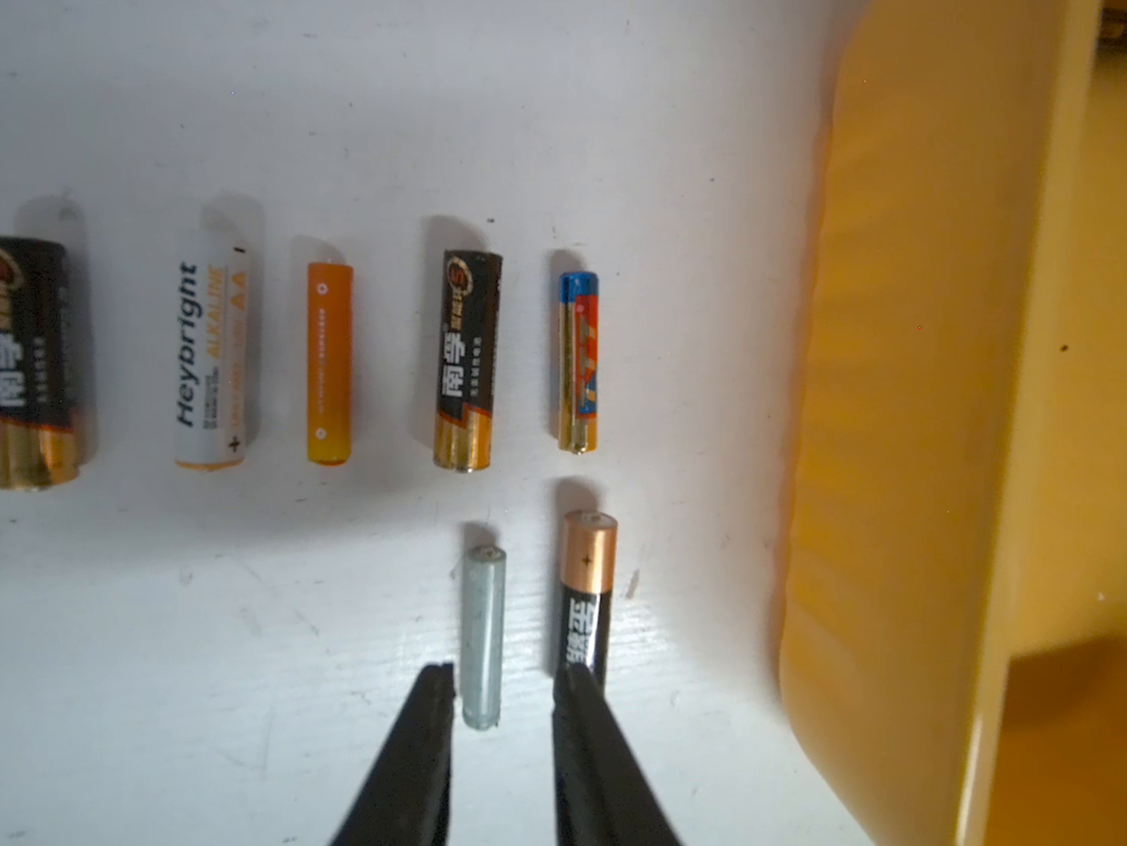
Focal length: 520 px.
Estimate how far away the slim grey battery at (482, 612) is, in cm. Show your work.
True size ~ 4.6 cm
Endpoints: (478, 730), (485, 546)
Size in pixels = sqrt((485 - 478)**2 + (730 - 546)**2) = 184 px
Depth = focal length * true size / size in pixels = 520 * 4.6 / 184 = 13.0 cm
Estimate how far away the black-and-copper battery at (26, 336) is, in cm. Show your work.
True size ~ 4.8 cm
Endpoints: (21, 238), (36, 489)
Size in pixels = sqrt((36 - 21)**2 + (489 - 238)**2) = 251 px
Depth = focal length * true size / size in pixels = 520 * 4.8 / 251 = 9.9 cm
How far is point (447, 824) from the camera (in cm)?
8.9
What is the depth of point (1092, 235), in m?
0.157
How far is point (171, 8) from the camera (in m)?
0.113
